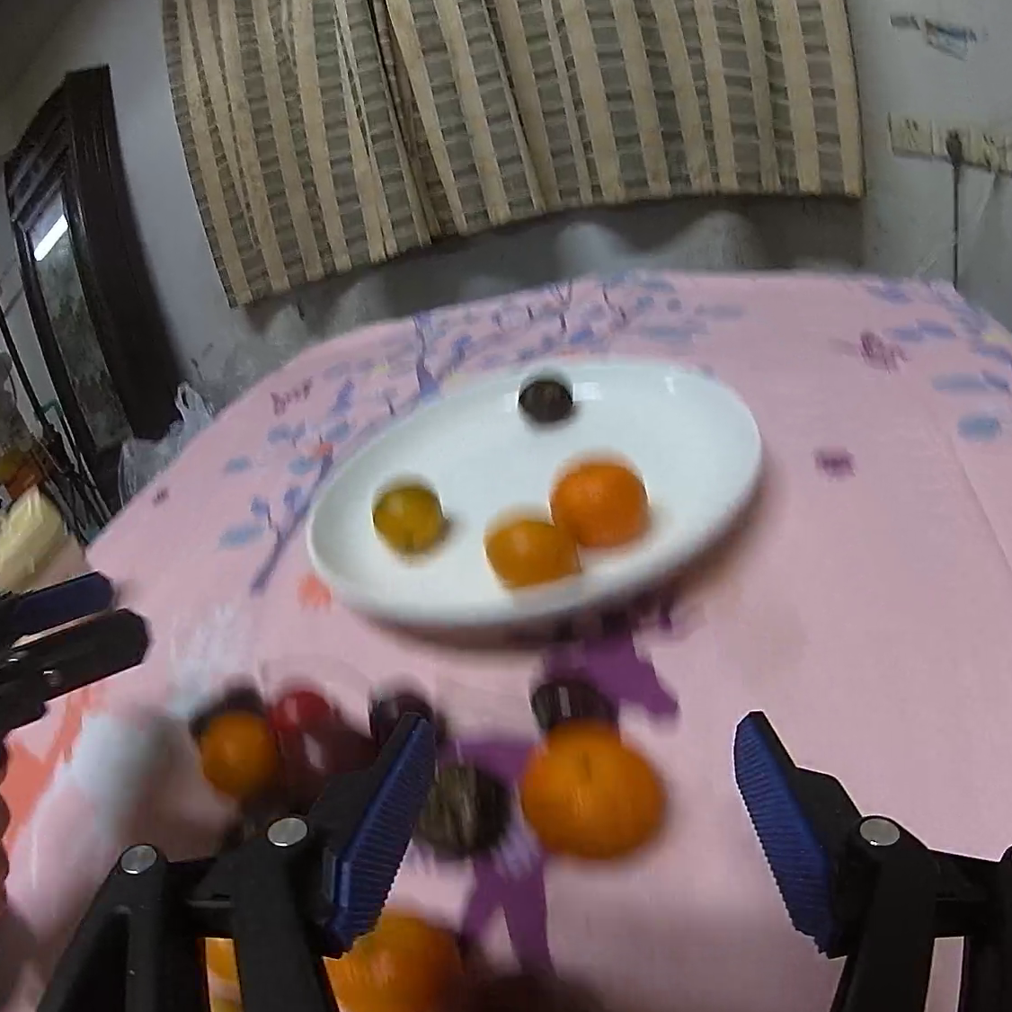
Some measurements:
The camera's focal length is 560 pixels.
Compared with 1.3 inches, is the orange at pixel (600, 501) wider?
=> Yes
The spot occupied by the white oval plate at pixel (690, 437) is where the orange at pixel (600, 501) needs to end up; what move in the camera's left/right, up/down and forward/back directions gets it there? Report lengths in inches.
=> Right: 2.2 inches; up: 2.0 inches; forward: 2.9 inches
